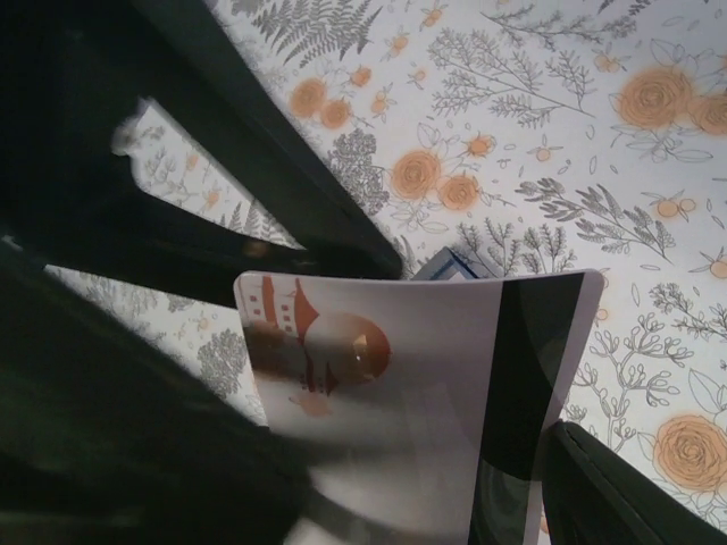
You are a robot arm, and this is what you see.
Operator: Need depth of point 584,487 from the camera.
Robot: 7.1 cm
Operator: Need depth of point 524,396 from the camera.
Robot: 8.1 cm
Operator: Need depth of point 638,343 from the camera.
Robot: 27.3 cm
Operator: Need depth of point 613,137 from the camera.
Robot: 30.9 cm
